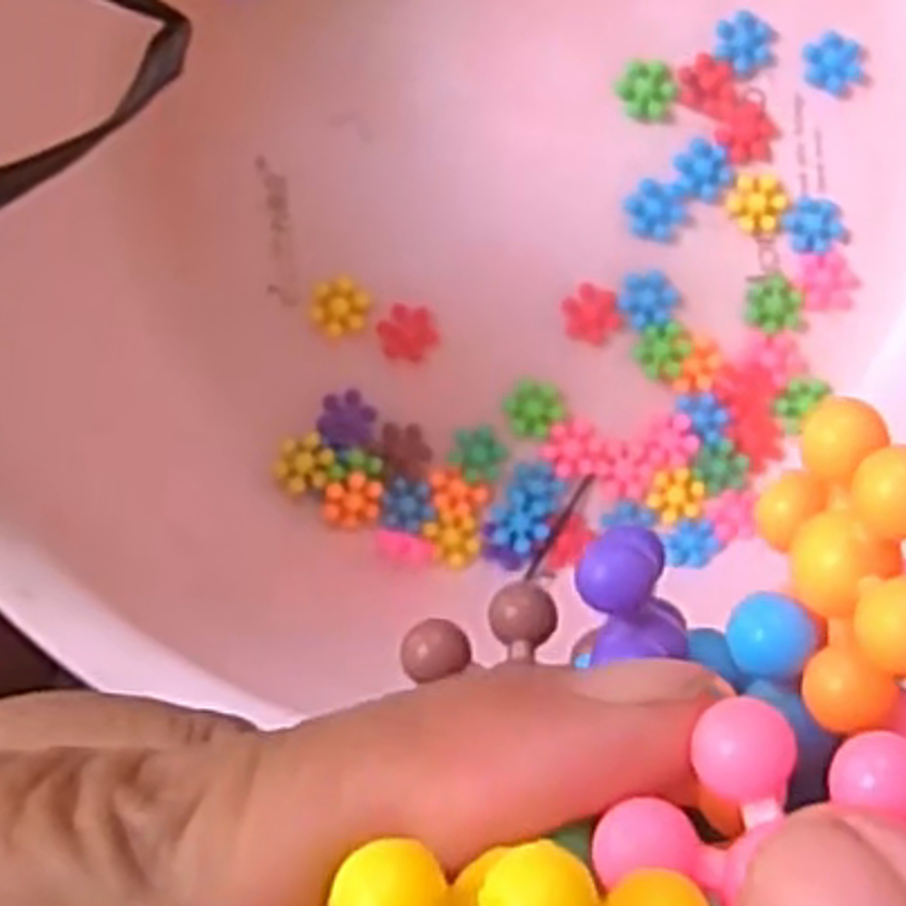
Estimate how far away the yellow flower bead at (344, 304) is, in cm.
63.0
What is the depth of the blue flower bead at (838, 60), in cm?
64.4
